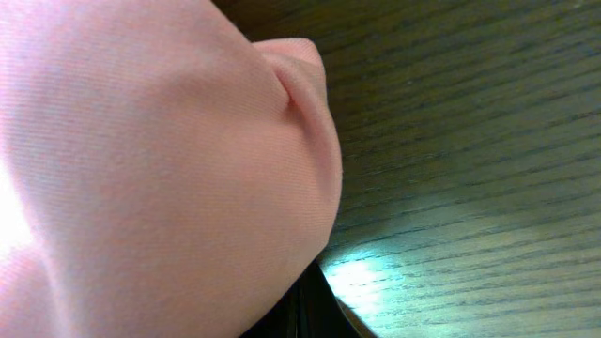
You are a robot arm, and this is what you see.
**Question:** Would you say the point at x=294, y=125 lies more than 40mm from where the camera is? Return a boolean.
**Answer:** true

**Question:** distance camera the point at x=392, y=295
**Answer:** roughly 96mm

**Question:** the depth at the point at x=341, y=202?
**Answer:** roughly 85mm

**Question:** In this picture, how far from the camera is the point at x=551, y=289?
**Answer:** roughly 88mm

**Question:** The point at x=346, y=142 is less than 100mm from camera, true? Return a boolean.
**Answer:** true

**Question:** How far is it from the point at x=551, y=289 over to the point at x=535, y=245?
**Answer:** roughly 18mm

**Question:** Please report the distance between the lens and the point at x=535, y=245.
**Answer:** roughly 83mm

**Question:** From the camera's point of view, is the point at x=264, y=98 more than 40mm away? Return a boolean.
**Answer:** true

